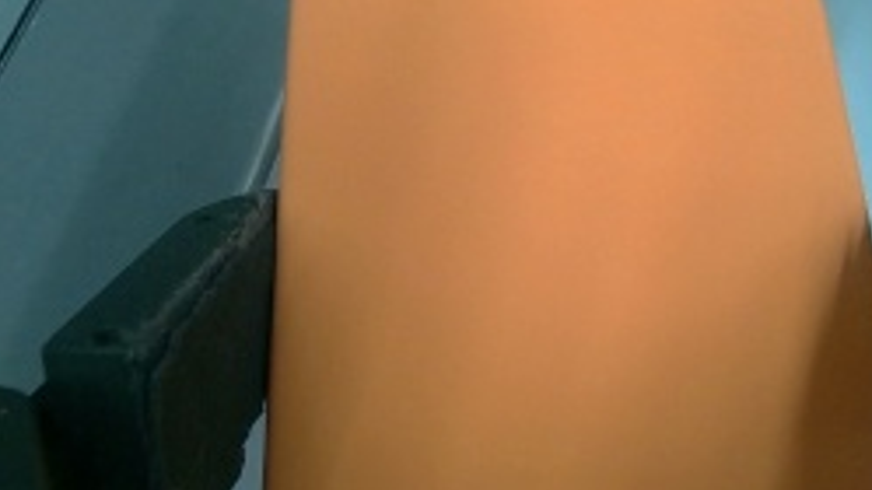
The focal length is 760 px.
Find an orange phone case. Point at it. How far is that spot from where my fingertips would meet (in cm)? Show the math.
Where the fingertips would meet: at (576, 240), depth ≈ 11.4 cm
Orange phone case: at (586, 393), depth ≈ 8.0 cm
Forward = object depth - fingertip depth = 8.0 - 11.4 = -3.4 cm
Right of the fingertips ≈ -0.2 cm
Down from the fingertips ≈ 1.4 cm
Distance = sqrt(forward^2 + right^2 + down^2) = sqrt((-3.4)^2 + (-0.2)^2 + 1.4^2) = 3.7 cm
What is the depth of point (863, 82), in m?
0.207
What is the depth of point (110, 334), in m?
0.060
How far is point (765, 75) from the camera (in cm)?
9.1
